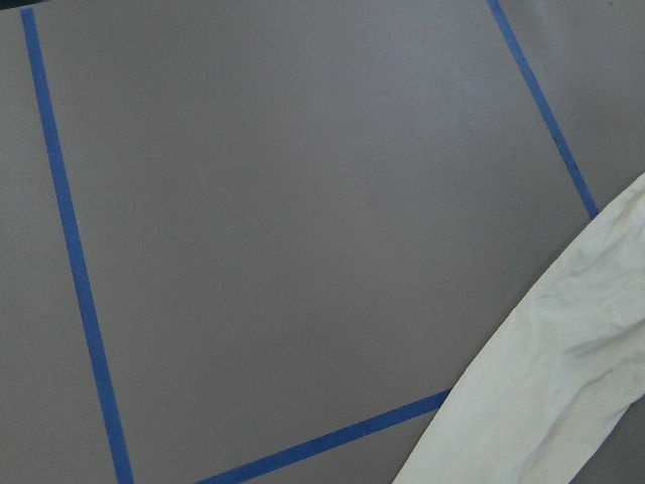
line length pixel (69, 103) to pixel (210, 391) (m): 0.246
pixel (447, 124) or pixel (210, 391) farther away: pixel (447, 124)
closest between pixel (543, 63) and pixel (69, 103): pixel (69, 103)
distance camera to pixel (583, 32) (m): 0.438
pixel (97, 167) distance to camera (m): 0.353
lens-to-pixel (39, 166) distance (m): 0.349
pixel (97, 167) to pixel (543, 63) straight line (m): 0.392
